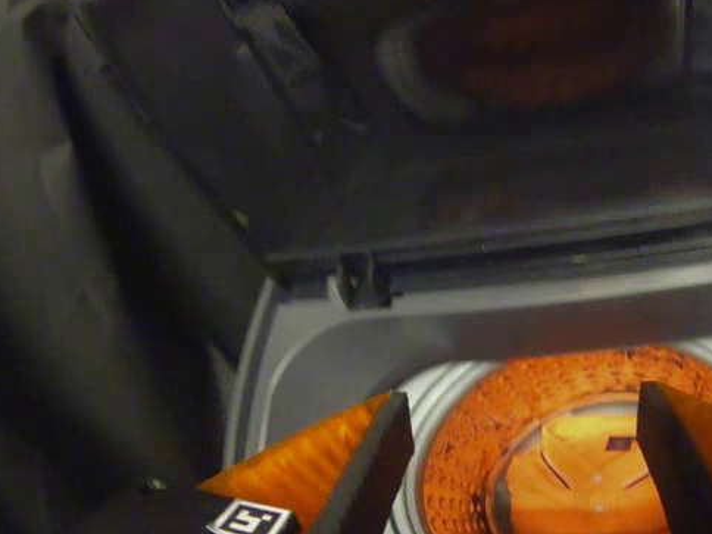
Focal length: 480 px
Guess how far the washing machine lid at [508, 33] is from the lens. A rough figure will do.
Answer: 15cm.
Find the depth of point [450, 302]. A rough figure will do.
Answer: 25cm.
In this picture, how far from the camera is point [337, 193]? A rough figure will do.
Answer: 24cm.
